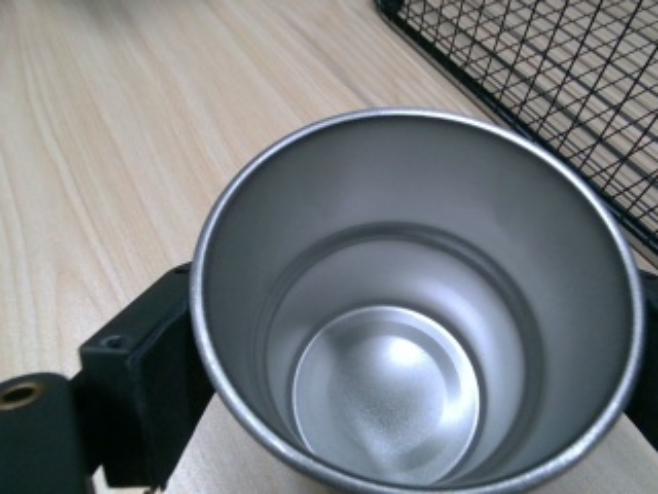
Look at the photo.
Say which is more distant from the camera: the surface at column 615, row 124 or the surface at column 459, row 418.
the surface at column 615, row 124

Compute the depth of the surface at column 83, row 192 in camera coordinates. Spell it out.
twenty centimetres

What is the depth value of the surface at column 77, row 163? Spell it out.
twenty-one centimetres

